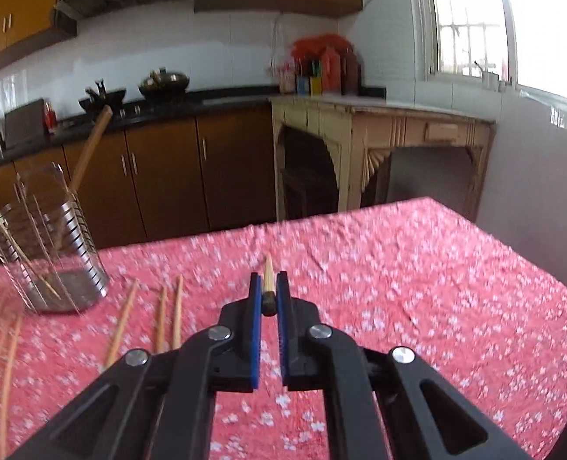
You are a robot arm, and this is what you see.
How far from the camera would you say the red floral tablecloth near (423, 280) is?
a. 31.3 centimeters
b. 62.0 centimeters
a
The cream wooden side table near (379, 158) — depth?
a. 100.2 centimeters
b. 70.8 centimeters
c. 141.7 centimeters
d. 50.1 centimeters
b
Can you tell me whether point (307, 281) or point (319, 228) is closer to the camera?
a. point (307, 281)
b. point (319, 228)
a
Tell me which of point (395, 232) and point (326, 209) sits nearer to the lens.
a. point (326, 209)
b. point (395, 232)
b
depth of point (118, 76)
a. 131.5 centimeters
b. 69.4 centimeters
a
